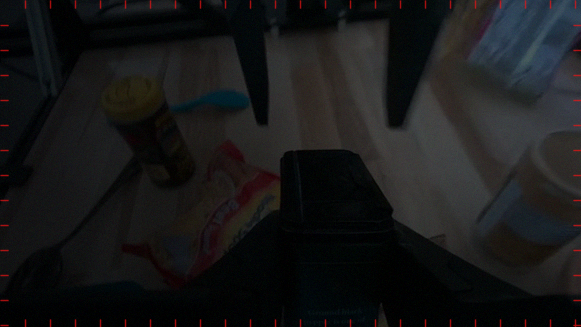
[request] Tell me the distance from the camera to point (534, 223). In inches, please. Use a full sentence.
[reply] The distance between the lens and point (534, 223) is 8.4 inches.
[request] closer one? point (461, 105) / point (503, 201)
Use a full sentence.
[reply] Between point (503, 201) and point (461, 105), the nearer to the camera turns out to be point (503, 201).
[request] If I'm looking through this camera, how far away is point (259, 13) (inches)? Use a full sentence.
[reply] The scene depth at point (259, 13) is 4.4 inches.
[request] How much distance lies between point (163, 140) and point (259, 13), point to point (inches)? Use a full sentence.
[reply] As the crow flies, point (163, 140) to point (259, 13) is 8.6 inches.
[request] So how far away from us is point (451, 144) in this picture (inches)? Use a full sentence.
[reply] From where the picture was taken, point (451, 144) is about 14.2 inches away.
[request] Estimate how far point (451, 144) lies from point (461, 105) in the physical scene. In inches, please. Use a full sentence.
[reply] From point (461, 105) to point (451, 144) it is 2.7 inches.
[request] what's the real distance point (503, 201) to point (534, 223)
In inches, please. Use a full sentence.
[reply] Point (503, 201) and point (534, 223) sit about 1.0 inches from each other.
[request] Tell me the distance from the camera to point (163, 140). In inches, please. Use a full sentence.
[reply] From where the picture was taken, point (163, 140) is about 11.9 inches away.
